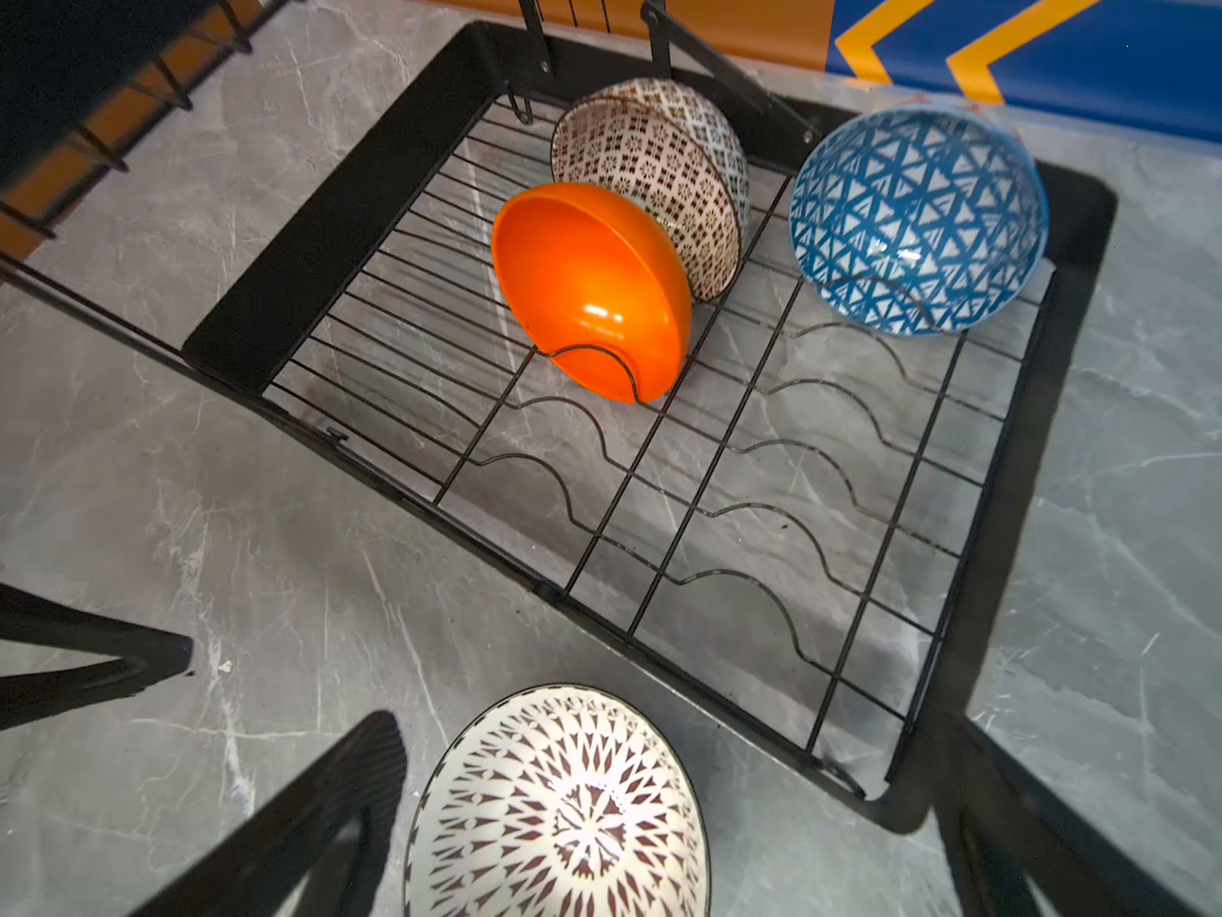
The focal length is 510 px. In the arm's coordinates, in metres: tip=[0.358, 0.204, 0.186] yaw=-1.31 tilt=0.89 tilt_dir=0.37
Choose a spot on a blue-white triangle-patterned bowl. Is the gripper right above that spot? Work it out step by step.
Blue-white triangle-patterned bowl: at (921, 215)
Where the gripper would land: (713, 704)
Offset right in the image ≈ 0.127 m
Offset up in the image ≈ 0.230 m
Image right, in the arm's axes = (cos(yaw), sin(yaw)) = (cos(-1.31), sin(-1.31)) = (0.258, -0.966)
Image up, in the arm's axes = (-sin(yaw), cos(yaw)) = (0.966, 0.258)
Move = offset right × image right + offset up × image up = 0.127 × (0.258, -0.966) + 0.230 × (0.966, 0.258) = (0.255, -0.063) m
Target = tip + move = (0.358, 0.204) + (0.255, -0.063) = (0.613, 0.141) m
Length of the move = √(0.255² + (-0.063)²) = 0.263 m
Lined up (within 0.02 m)? 0.263 ≥ 0.02, so no
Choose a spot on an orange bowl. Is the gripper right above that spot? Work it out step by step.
Orange bowl: at (590, 272)
Where the gripper would land: (713, 704)
Offset right in the image ≈ -0.055 m
Offset up in the image ≈ 0.197 m
Image right, in the arm's axes = (cos(yaw), sin(yaw)) = (cos(-1.31), sin(-1.31)) = (0.258, -0.966)
Image up, in the arm's axes = (-sin(yaw), cos(yaw)) = (0.966, 0.258)
Move = offset right × image right + offset up × image up = -0.055 × (0.258, -0.966) + 0.197 × (0.966, 0.258) = (0.176, 0.104) m
Target = tip + move = (0.358, 0.204) + (0.176, 0.104) = (0.534, 0.308) m
Length of the move = √(0.176² + 0.104²) = 0.204 m
Lined up (within 0.02 m)? 0.204 ≥ 0.02, so no
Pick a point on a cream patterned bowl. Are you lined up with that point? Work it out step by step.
Cream patterned bowl: at (621, 147)
Where the gripper would land: (713, 704)
Offset right in the image ≈ -0.028 m
Offset up in the image ≈ 0.221 m
Image right, in the arm's axes = (cos(yaw), sin(yaw)) = (cos(-1.31), sin(-1.31)) = (0.258, -0.966)
Image up, in the arm's axes = (-sin(yaw), cos(yaw)) = (0.966, 0.258)
Move = offset right × image right + offset up × image up = -0.028 × (0.258, -0.966) + 0.221 × (0.966, 0.258) = (0.206, 0.084) m
Target = tip + move = (0.358, 0.204) + (0.206, 0.084) = (0.564, 0.288) m
Length of the move = √(0.206² + 0.084²) = 0.222 m
Lined up (within 0.02 m)? 0.222 ≥ 0.02, so no
